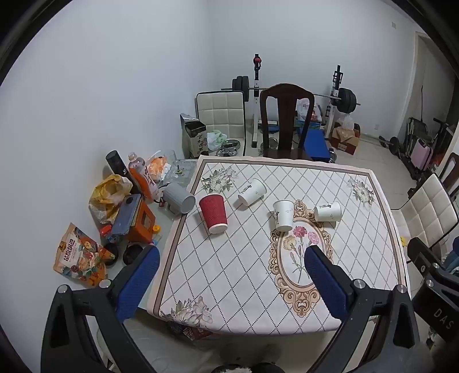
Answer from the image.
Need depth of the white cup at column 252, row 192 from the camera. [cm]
About 62.2 centimeters from the camera.
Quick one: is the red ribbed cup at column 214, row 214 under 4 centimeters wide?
nope
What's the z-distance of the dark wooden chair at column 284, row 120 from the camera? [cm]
About 125.1 centimeters from the camera.
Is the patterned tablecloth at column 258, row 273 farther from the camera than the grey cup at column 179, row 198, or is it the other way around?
The grey cup is further away.
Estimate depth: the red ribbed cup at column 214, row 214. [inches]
22.1 inches or so.
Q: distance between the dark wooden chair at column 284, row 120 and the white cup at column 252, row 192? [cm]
91.4 centimeters or so.
